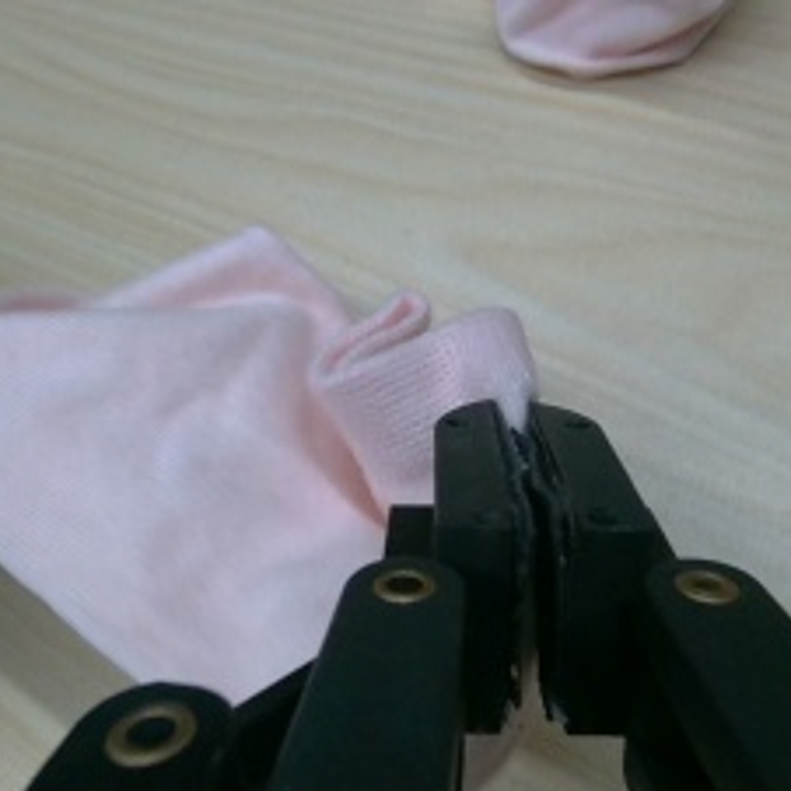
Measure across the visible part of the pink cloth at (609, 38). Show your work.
True span: about 5.2 cm
Opposite edges: (502, 38), (705, 38)
Span in pixels = 705 - 502 = 203 px
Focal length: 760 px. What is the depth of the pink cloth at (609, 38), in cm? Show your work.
Distance = focal length * true span / span in pixels = 760 * 5.2 / 203 = 19.5 cm
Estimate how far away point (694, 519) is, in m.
0.142
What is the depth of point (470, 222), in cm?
18.4
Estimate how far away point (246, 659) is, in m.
0.094
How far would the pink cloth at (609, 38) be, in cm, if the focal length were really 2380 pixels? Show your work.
Distance = focal length * true span / span in pixels = 2380 * 5.2 / 203 = 61.0 cm
